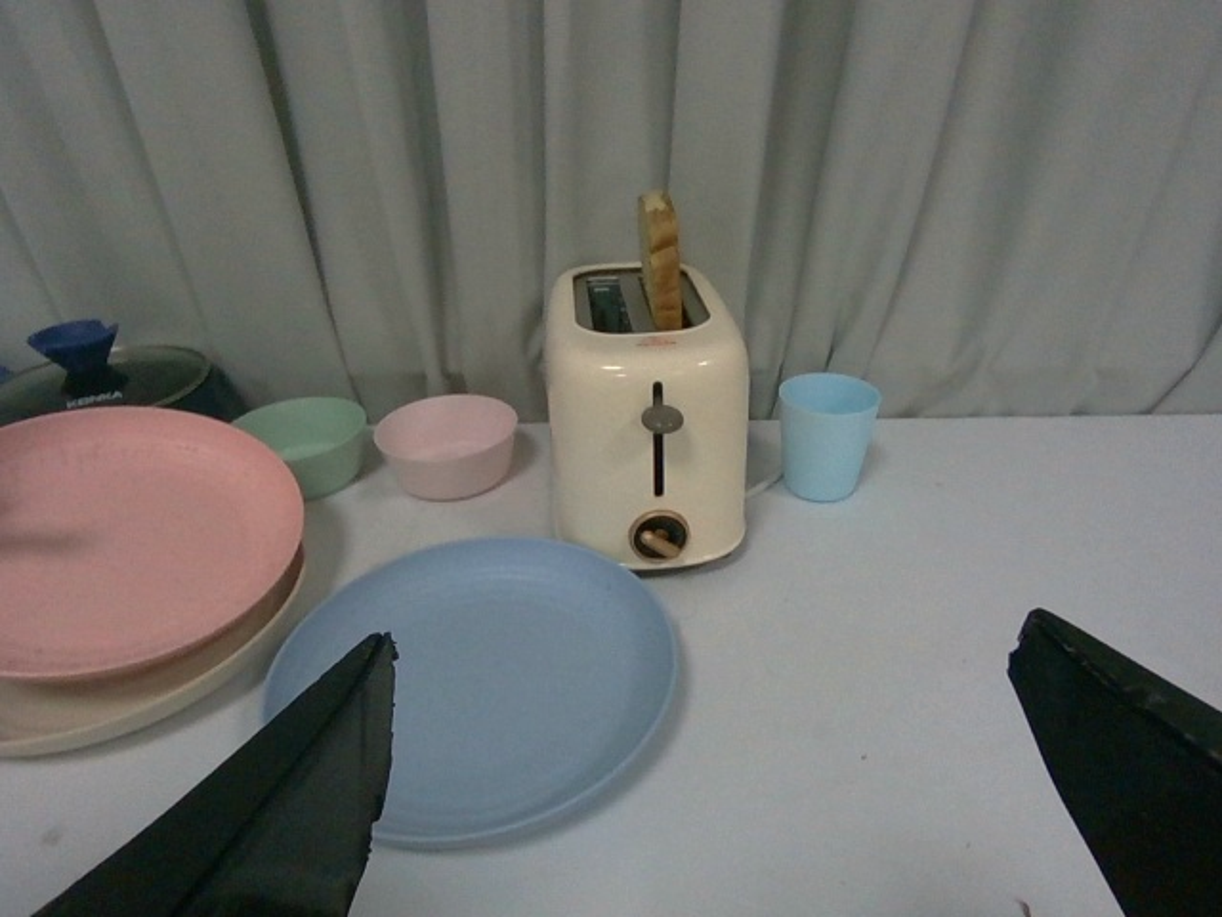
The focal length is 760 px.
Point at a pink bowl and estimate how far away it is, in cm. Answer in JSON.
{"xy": [464, 457], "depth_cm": 59.5}
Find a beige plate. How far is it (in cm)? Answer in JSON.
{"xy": [48, 717], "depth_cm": 42.3}
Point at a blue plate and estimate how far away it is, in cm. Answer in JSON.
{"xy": [537, 669], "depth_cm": 44.7}
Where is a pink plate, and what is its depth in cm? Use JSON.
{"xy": [149, 520], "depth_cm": 52.2}
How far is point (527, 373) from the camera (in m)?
0.686
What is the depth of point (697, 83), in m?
0.530
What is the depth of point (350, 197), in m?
0.598
